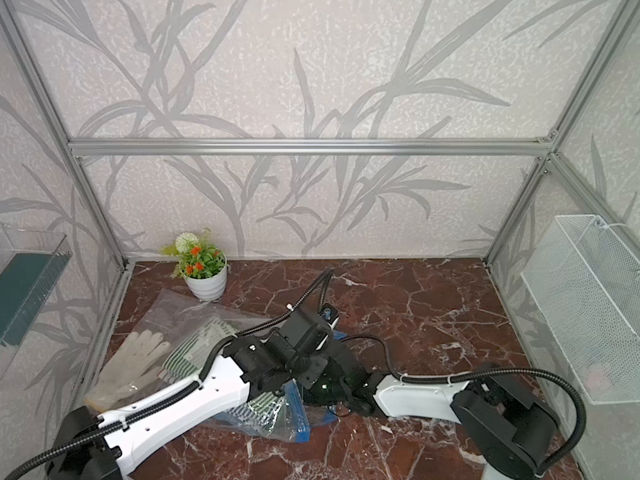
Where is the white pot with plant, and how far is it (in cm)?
(202, 265), 100.6 cm
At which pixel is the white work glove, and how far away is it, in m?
(140, 350), 1.016 m
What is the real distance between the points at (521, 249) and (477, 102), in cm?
46.0
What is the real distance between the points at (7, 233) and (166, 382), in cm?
45.4
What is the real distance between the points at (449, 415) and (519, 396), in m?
0.092
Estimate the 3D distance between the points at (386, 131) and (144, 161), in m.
0.622
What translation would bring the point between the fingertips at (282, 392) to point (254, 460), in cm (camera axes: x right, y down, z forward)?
-6.0, 13.9, -4.3
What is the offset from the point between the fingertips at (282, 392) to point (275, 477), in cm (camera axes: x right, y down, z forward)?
-1.2, 16.6, -6.2
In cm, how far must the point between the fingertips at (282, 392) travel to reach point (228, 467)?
19.6
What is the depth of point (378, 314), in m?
1.104
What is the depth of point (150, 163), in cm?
101.2
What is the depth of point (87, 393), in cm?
96.0
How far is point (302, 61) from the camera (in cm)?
83.8
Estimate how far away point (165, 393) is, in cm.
47.7
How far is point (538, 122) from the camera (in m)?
0.936
